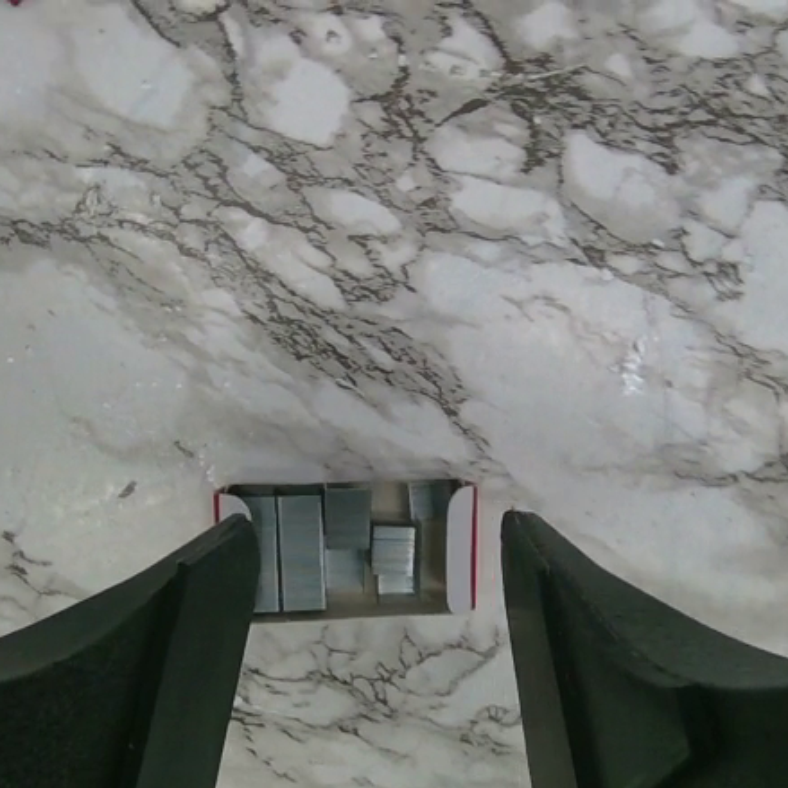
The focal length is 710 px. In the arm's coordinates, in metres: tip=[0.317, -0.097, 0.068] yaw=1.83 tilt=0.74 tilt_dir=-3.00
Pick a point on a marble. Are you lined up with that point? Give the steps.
Marble: pixel (623, 264)
Where the gripper would land if it went straight down: (365, 475)
Offset right in the picture ≈ 0.076 m
Offset up in the picture ≈ 0.061 m
Picture right, in the arm's axes = (cos(yaw), sin(yaw)) = (cos(1.83), sin(1.83)) = (-0.256, 0.967)
Picture up, in the arm's axes = (-sin(yaw), cos(yaw)) = (-0.967, -0.256)
Move = offset right × picture right + offset up × picture up = 0.076 × (-0.256, 0.967) + 0.061 × (-0.967, -0.256) = (-0.078, 0.058) m
Target = tip + move = (0.317, -0.097) + (-0.078, 0.058) = (0.239, -0.039) m
Length of the move = √((-0.078)² + 0.058²) = 0.097 m
Lined up (within 0.02 m)? 0.097 ≥ 0.02, so no
